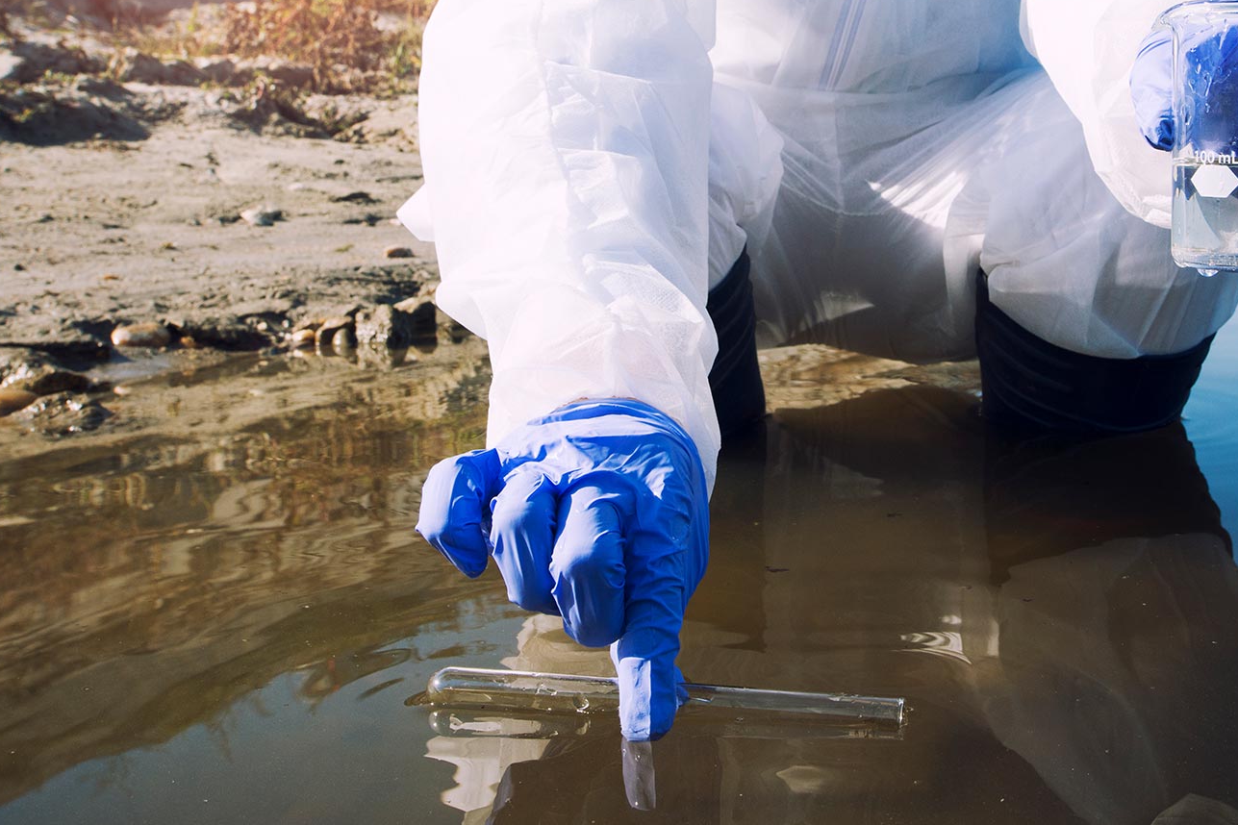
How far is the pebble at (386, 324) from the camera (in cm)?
259.8
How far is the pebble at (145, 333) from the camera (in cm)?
243.9
